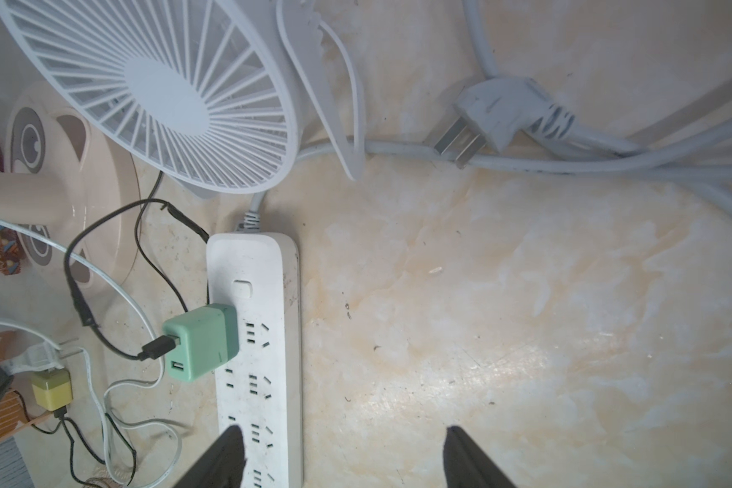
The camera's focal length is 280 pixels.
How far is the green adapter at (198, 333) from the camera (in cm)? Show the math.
Actual size ≈ 4.2 cm
Opposite edges: (190, 310), (212, 369)
Size in pixels = sqrt((212 - 190)^2 + (369 - 310)^2) = 63 px
Distance = focal length * actual size / size in pixels = 280 * 4.2 / 63 = 18.7 cm
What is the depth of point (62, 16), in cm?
10.7
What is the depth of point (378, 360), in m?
0.214
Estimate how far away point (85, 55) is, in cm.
11.5
